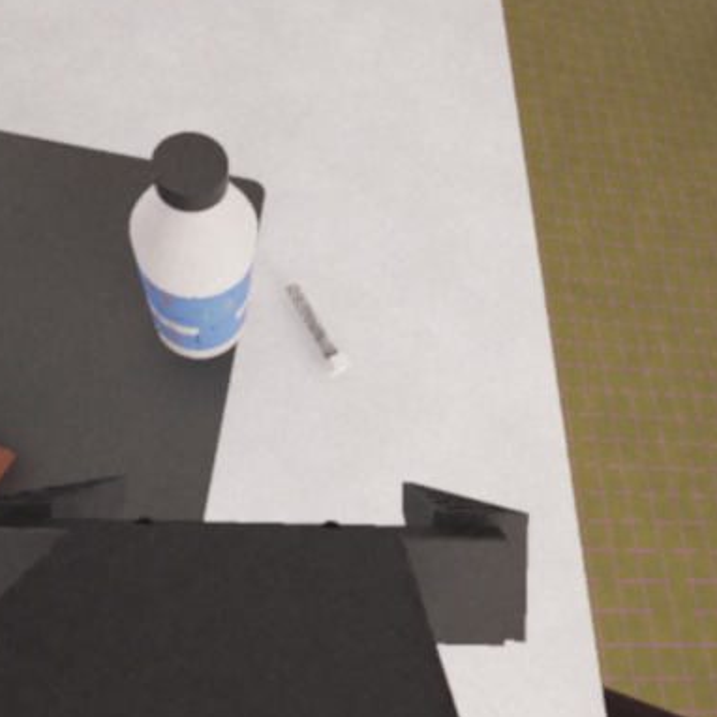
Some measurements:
Q: closest to cam between the bottle @ (194, 246) and the bolt @ (318, 333)?
A: The bottle.
Q: Work out how far the spot at (92, 417) is from the camera's viewpoint. In millimeters, please. A rough figure will do.
A: 336 millimeters.
Q: Depth to the spot at (565, 657), please. In millimeters, please. A rough figure will do.
A: 363 millimeters.
Q: Between the spot at (672, 323) and the spot at (338, 494), which is further from where the shot was taken?
A: The spot at (672, 323).
Q: Can you tell how far the spot at (36, 113) is from the camera? In millimeters, please. A rough figure will do.
A: 382 millimeters.
